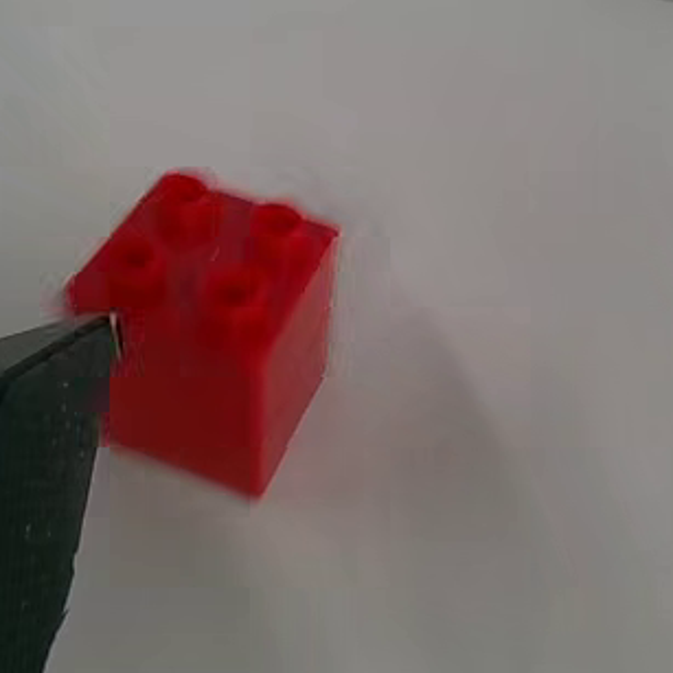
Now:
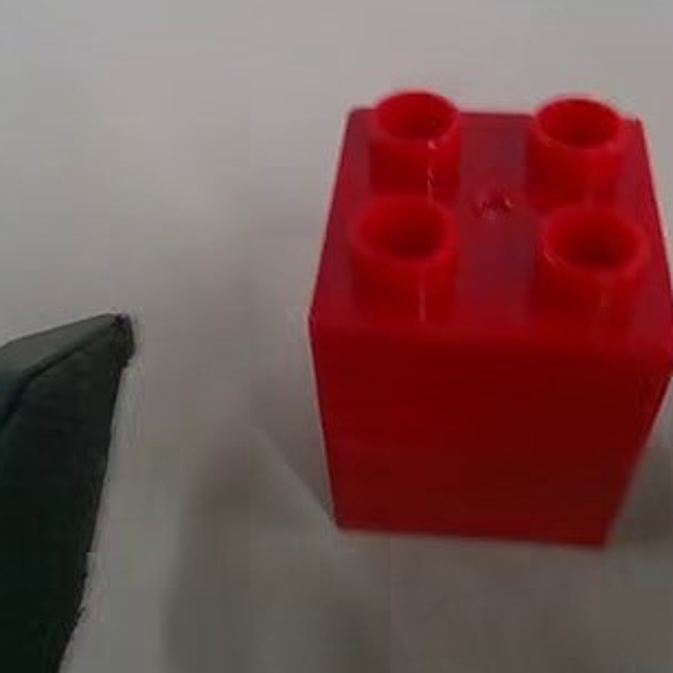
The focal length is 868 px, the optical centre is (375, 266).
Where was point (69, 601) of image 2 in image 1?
on the gripper
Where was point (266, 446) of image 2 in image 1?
hidden
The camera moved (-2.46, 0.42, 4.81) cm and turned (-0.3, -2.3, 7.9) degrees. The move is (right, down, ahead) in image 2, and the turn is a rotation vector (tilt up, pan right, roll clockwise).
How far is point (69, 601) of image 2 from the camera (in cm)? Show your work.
Match in image 1: it moves with the camera, so can't triangulate
Depth ≈ 7.7 cm
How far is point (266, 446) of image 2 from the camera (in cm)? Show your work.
Match in image 1: hidden, so can't triangulate
Depth ≈ 11.0 cm
